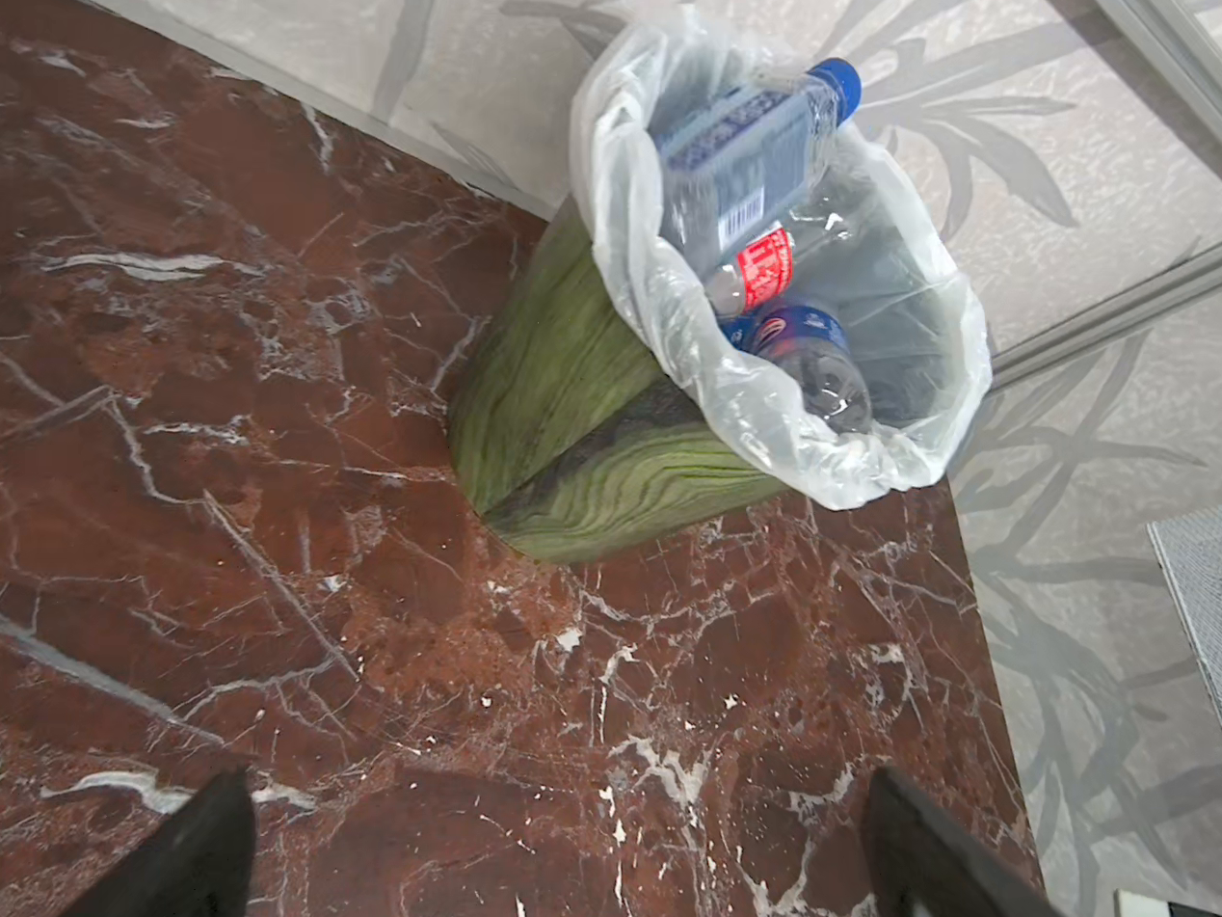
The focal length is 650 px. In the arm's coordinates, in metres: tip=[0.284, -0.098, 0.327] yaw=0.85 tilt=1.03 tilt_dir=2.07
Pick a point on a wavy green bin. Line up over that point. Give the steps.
Wavy green bin: at (590, 460)
Going straight down, the gripper lands at: (250, 804)
Offset right in the image ≈ 0.123 m
Offset up in the image ≈ 0.154 m
Image right, in the arm's axes = (cos(yaw), sin(yaw)) = (cos(0.85), sin(0.85)) = (0.660, 0.751)
Image up, in the arm's axes = (-sin(yaw), cos(yaw)) = (-0.751, 0.660)
Move = offset right × image right + offset up × image up = 0.123 × (0.660, 0.751) + 0.154 × (-0.751, 0.660) = (-0.034, 0.194) m
New position = tip + move = (0.284, -0.098) + (-0.034, 0.194) = (0.250, 0.096) m
Distance to move = √((-0.034)² + 0.194²) = 0.197 m
Lined up before the move (within 0.02 m)? 0.197 ≥ 0.02, so no
